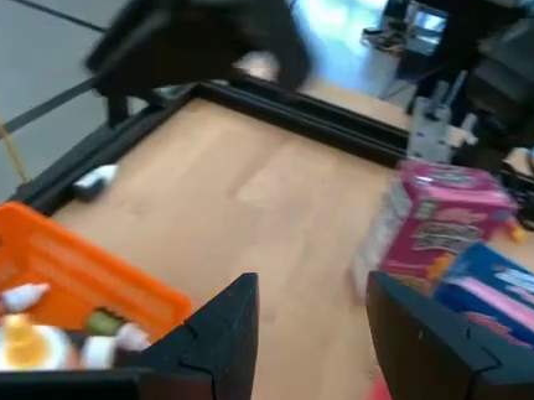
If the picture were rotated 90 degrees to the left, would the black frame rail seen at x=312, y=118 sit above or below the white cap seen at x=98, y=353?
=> Above.
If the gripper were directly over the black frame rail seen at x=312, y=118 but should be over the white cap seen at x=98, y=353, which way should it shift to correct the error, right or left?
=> Left.
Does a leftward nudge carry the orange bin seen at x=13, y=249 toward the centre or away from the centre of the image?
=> Away from the centre.
